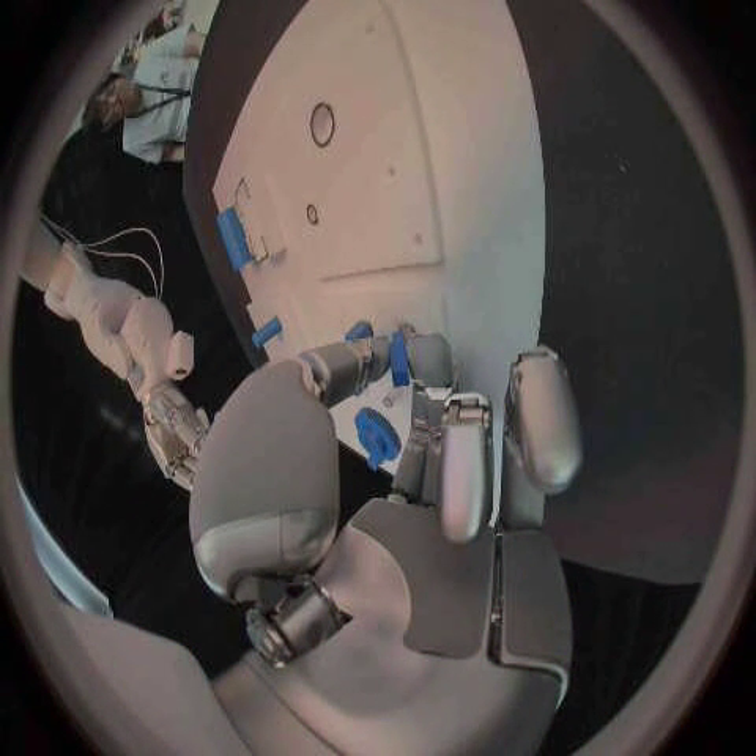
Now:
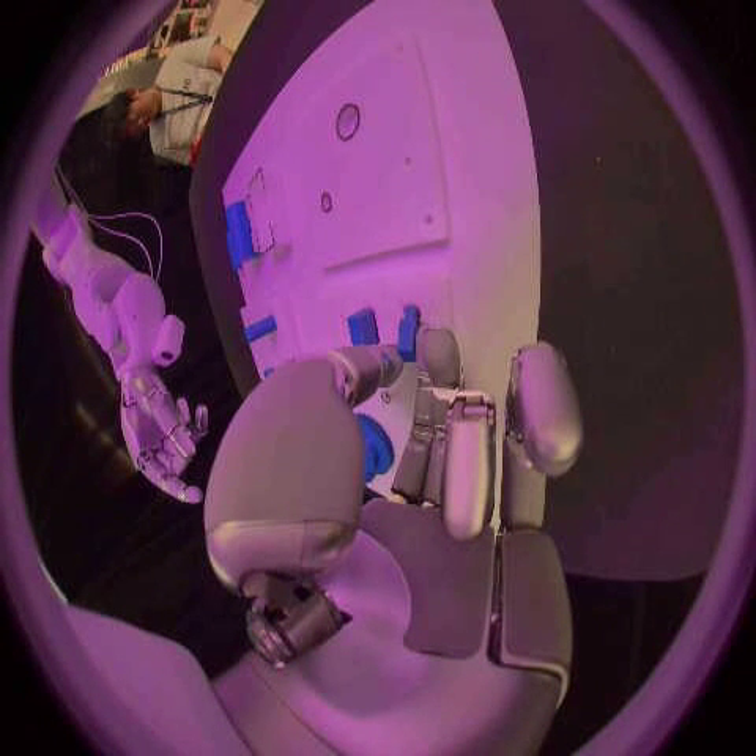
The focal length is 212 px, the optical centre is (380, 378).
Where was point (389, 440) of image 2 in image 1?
[396, 433]
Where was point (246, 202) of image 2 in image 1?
[236, 209]
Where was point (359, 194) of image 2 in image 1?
[345, 207]
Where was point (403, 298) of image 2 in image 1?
[399, 314]
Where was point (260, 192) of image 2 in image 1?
[247, 201]
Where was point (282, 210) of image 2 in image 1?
[271, 219]
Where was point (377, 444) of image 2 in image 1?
[383, 436]
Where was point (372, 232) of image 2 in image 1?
[362, 248]
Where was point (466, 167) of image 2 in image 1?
[459, 175]
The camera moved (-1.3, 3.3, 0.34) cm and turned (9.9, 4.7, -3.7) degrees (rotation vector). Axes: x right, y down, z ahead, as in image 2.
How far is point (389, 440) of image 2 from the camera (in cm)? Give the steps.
Match in image 1: (396, 433)
Lens distortion: too large to triangulate
Depth ≈ 20.0 cm
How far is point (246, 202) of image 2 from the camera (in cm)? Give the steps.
Match in image 1: (236, 209)
Lens distortion: too large to triangulate
Depth ≈ 18.4 cm
